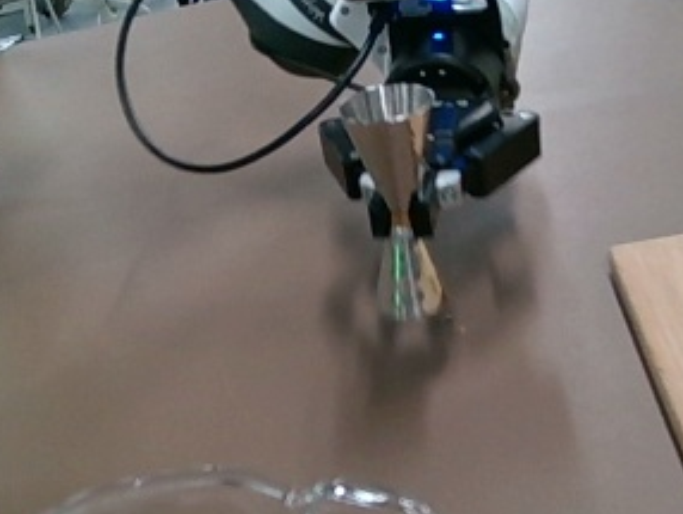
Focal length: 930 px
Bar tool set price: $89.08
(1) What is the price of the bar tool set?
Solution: The bar tool set costs $89.08.
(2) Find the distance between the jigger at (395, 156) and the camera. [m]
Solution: About 0.430 m.
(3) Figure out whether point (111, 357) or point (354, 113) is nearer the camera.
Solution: Point (354, 113).
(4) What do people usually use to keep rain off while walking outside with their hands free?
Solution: A hooded raincoat
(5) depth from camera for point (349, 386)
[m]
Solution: About 0.515 m.
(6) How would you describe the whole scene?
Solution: A black and white robot arm reaches in from the top and grips a shiny, hourglass-shaped metal cup above a brown surface. A black cable loops out to the left of the arm, and the corner of a light wooden board shows at the right. Along the bottom edge is the curved rim of something clear and glassy.
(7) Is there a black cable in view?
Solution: Yes, a black cable loops beside the robot arm.
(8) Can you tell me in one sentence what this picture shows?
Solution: A robotic gripper is holding a shiny metal double-ended jigger over a brown surface.
